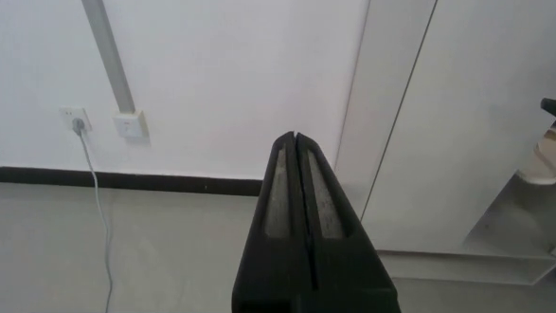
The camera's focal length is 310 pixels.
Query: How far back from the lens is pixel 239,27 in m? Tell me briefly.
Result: Approximately 0.582 m.
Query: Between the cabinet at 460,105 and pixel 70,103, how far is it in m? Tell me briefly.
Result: Just about 0.755 m.
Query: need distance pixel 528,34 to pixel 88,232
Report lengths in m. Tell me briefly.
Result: roughly 0.905 m
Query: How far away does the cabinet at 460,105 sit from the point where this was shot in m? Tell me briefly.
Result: It's 0.410 m away.
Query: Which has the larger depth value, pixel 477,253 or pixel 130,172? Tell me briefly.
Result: Pixel 130,172 lies farther out.
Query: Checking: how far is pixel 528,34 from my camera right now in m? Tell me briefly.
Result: I'd estimate 0.353 m.
